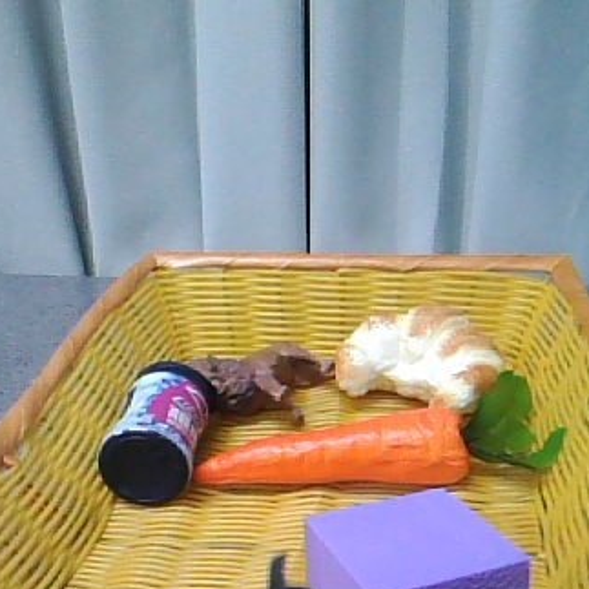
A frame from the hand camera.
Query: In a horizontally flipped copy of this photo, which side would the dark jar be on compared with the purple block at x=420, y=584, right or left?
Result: right
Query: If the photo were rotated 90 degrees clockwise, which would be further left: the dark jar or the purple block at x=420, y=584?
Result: the purple block
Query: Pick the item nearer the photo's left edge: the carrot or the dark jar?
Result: the dark jar
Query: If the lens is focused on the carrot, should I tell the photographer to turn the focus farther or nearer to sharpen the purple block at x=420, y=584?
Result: nearer
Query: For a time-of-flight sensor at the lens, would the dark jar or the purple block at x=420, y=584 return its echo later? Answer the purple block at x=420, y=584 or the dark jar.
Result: the dark jar
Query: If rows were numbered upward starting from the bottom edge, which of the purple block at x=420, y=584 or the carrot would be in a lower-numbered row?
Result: the purple block
